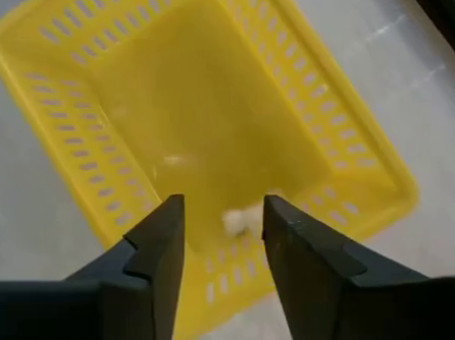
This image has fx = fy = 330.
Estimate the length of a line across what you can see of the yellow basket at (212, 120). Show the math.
Real span: about 11.5 cm
Edge pixels: (73, 195), (320, 40)
Span in the image = sqrt((320 - 73)^2 + (195 - 40)^2) = 292 px
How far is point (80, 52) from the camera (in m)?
0.169
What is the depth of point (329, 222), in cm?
14.3
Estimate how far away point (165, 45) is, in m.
0.184
